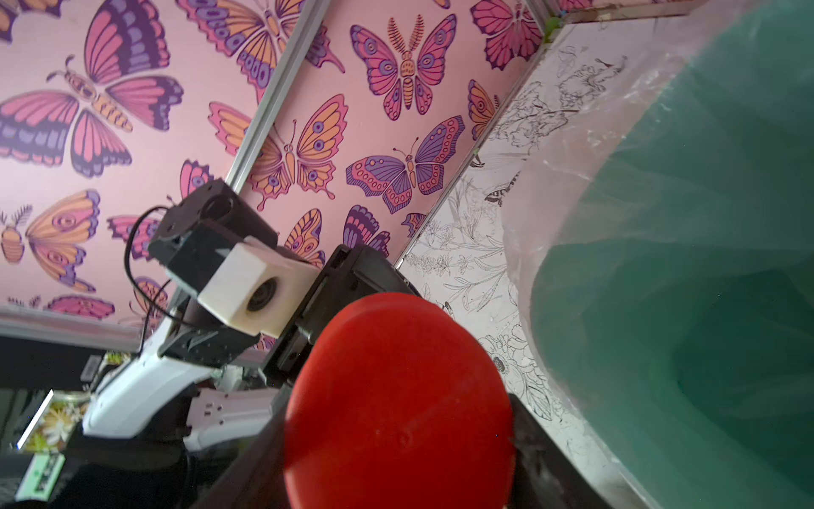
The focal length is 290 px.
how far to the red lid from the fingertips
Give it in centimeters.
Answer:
2.2cm
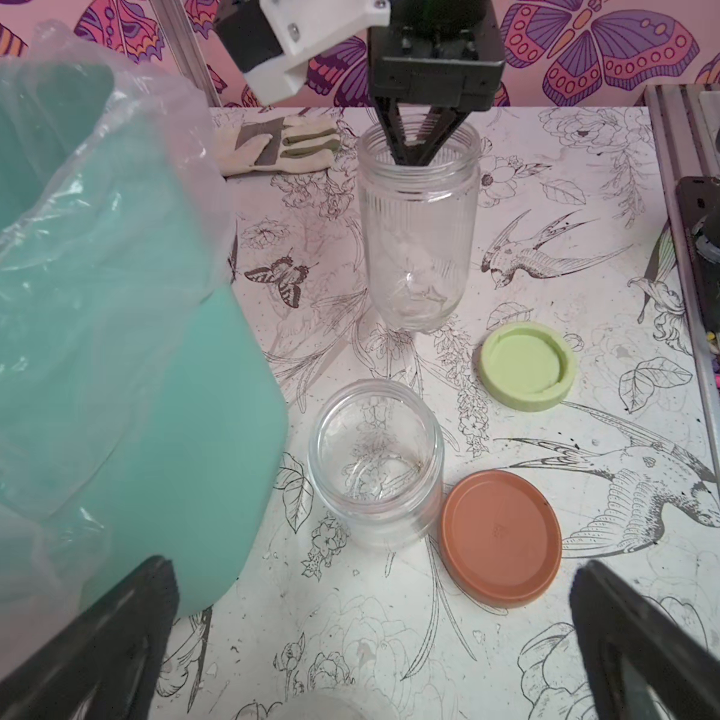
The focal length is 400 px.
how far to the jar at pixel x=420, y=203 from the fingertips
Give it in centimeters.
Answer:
21.5cm
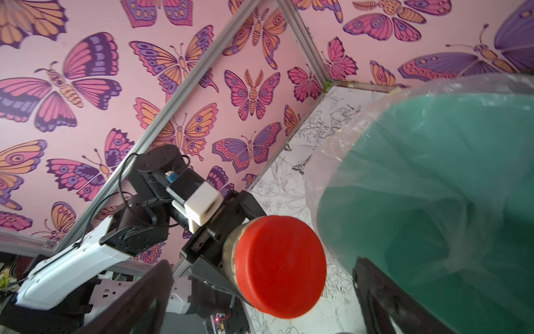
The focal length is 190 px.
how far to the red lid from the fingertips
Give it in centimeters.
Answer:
4.5cm
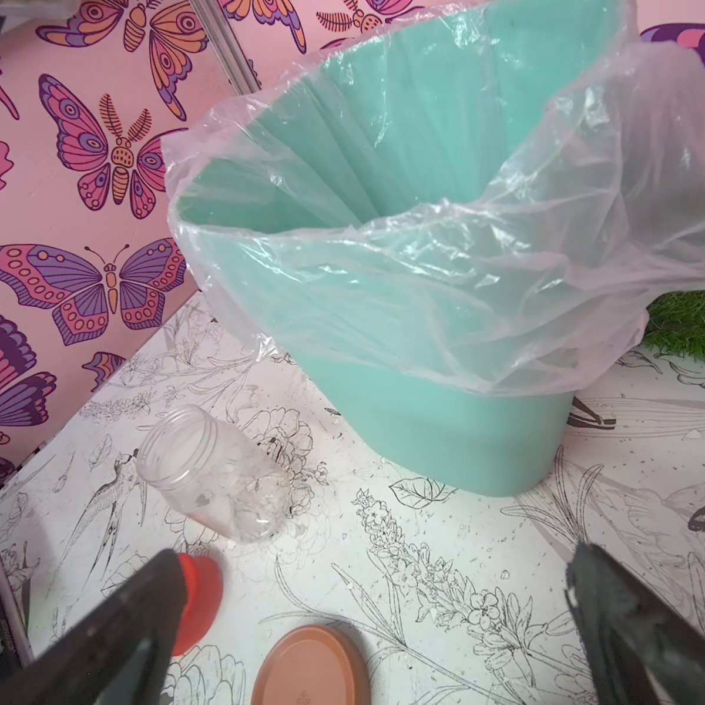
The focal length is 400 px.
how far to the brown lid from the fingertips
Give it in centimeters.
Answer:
25.0cm
